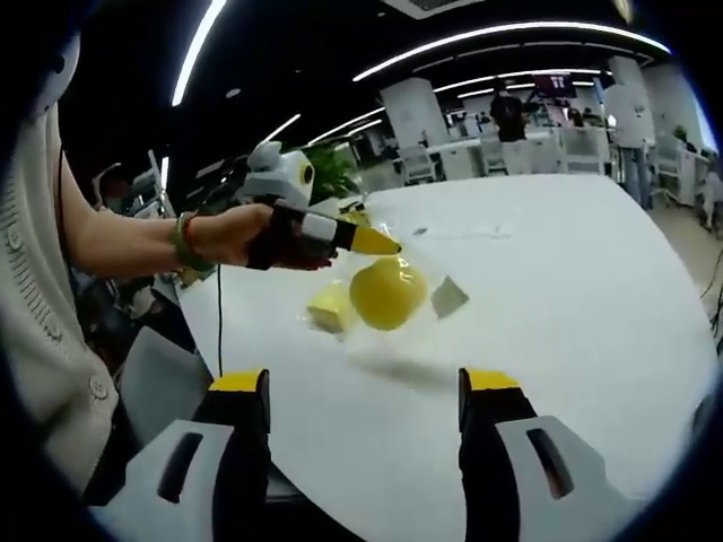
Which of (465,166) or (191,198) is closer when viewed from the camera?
(465,166)

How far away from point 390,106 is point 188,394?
19.813ft

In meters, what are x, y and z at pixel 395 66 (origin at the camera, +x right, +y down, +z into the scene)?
(0.729, -4.384, 3.773)

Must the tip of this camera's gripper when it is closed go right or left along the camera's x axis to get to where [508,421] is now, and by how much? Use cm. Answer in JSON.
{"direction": "right", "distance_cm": 3.8}

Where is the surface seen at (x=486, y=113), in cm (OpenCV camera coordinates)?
(296.7, -369.4, 426.7)

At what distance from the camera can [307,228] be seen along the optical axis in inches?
8.73

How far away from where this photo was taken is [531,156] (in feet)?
6.633

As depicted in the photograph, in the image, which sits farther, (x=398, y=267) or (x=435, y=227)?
(x=435, y=227)

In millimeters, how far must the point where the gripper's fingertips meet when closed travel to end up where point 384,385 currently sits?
171

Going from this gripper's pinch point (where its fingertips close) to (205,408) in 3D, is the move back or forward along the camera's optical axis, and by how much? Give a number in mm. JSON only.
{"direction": "back", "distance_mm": 64}

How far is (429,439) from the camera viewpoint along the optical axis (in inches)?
7.39

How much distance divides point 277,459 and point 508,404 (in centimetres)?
27.8

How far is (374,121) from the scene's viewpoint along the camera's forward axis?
4.944 m

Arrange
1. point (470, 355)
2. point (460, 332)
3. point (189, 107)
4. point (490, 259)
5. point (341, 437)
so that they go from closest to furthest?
1. point (341, 437)
2. point (470, 355)
3. point (460, 332)
4. point (490, 259)
5. point (189, 107)

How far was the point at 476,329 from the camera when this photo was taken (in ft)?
0.961

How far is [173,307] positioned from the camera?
98.5 cm

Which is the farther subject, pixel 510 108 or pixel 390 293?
pixel 510 108

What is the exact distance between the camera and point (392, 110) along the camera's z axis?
4.717 meters

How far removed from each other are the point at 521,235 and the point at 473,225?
0.144 m

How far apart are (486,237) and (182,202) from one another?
6.163m

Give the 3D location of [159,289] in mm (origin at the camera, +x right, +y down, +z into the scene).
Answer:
(-1142, 125, 982)

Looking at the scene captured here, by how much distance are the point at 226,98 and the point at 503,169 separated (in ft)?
14.488

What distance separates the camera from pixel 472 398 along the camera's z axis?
7.7 centimetres

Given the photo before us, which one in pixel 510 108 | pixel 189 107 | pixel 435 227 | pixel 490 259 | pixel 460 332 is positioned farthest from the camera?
pixel 189 107

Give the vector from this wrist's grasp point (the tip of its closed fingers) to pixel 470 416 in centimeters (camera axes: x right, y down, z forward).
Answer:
(3.1, 0.3, -5.4)

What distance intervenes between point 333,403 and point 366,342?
0.363ft

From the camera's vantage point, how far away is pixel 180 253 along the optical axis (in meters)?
0.217
